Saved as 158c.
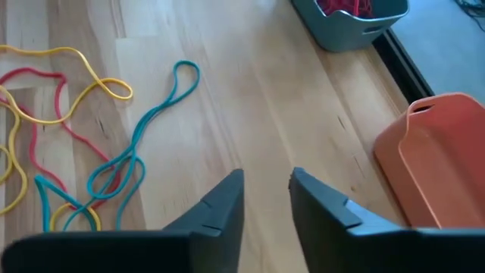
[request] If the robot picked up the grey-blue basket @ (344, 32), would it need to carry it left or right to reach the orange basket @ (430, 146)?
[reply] Right.
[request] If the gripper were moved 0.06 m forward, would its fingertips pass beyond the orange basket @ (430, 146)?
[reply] No.
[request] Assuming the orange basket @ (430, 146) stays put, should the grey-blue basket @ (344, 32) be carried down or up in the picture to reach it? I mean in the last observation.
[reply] Down.
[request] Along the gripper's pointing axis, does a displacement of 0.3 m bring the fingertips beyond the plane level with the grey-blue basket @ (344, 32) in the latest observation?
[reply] Yes.
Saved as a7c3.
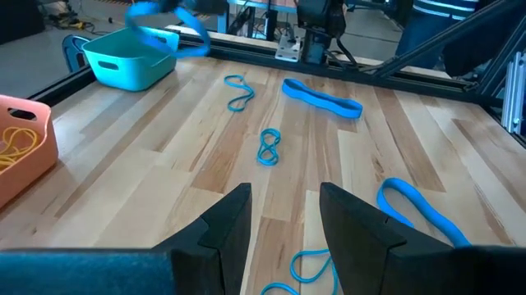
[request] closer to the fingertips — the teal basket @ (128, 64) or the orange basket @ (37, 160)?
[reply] The orange basket.
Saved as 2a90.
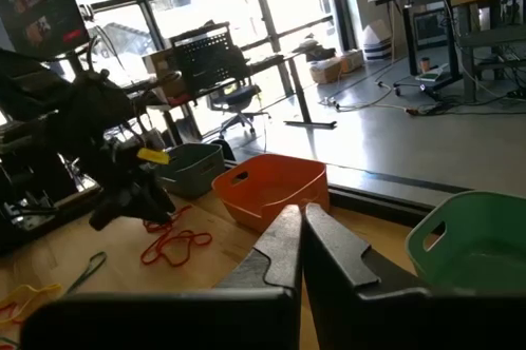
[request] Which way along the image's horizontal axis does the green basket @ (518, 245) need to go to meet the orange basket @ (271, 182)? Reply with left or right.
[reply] Left.
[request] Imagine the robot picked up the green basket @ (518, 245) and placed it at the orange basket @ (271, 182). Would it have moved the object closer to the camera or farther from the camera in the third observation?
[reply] Farther.
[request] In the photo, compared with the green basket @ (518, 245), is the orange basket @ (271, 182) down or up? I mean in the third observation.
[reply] Up.
